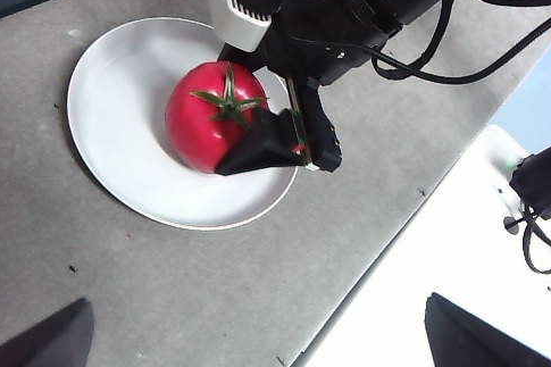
[request] fingertips to the tomato, forward component along the approach axis only? Use a full sentence.
[reply] The fingertips would draw even with the tomato after a forward move of 250 mm.
[request] Should you shift left or right to be lined up with the tomato? Use a full sentence.
[reply] The tomato lies to the gripper's left.
